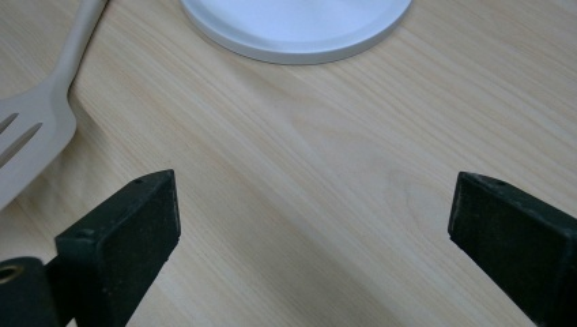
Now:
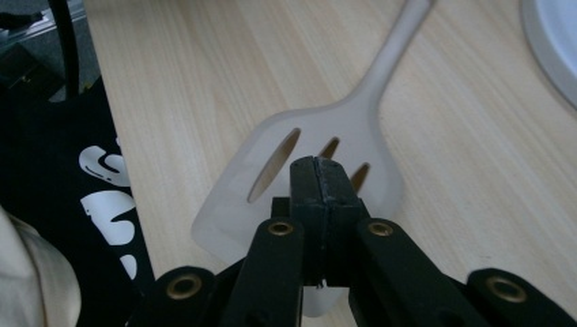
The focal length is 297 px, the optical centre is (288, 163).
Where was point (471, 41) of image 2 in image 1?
[143, 16]
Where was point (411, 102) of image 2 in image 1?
[101, 72]
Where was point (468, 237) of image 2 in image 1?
[151, 152]
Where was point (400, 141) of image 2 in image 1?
[95, 101]
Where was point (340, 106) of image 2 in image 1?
[31, 89]
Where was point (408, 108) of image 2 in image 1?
[99, 76]
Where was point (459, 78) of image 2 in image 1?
[136, 44]
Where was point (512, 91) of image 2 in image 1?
[175, 43]
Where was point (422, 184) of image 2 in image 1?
[114, 127]
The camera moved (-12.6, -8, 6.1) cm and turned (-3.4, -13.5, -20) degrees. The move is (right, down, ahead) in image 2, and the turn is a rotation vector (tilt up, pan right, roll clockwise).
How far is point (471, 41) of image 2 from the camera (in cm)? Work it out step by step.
Match in image 1: (143, 16)
Lens distortion: small
Corrected for the turn = (143, 16) rotated by (3.4, 13.5, 20) degrees = (276, -25)
Disparity in x = 276 - 471 = -195 px
Pixels from centre = 276 - 288 = -12 px
Depth = (focal length * move right - pixels from centre * move ahead) / disparity = (297 * (-12.6) - (-12) * 6.1) / (-195) = (-3742.2 - (-73.2)) / (-195) = -3669 / (-195) = 18.8 cm
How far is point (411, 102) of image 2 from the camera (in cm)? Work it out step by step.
Match in image 1: (101, 72)
Lens distortion: small
Corrected for the turn = (101, 72) rotated by (3.4, 13.5, 20) degrees = (223, 19)
Disparity in x = 223 - 411 = -188 px
Pixels from centre = 223 - 288 = -65 px
Depth = (focal length * move right - pixels from centre * move ahead) / disparity = (297 * (-12.6) - (-65) * 6.1) / (-188) = (-3742.2 - (-396.5)) / (-188) = -3345.7 / (-188) = 17.8 cm
